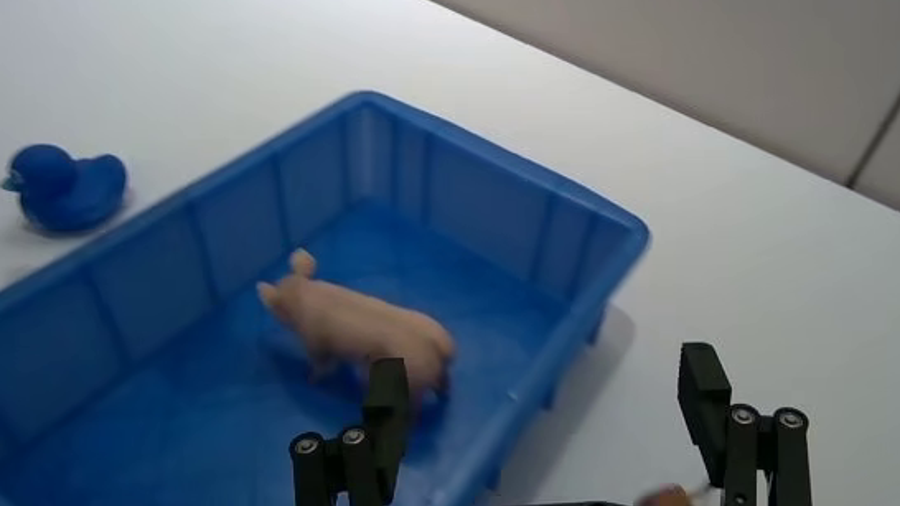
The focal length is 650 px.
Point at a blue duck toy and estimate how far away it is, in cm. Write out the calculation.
Pixel: (65, 185)
Edges: (57, 235), (70, 155)
Size in the image = sqrt((70 - 57)^2 + (235 - 155)^2) = 81 px
True size: about 4.4 cm
Depth = focal length * true size / size in the image = 650 * 4.4 / 81 = 35.3 cm
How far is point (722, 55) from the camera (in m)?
0.495
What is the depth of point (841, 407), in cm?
33.1
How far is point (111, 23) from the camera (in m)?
0.505
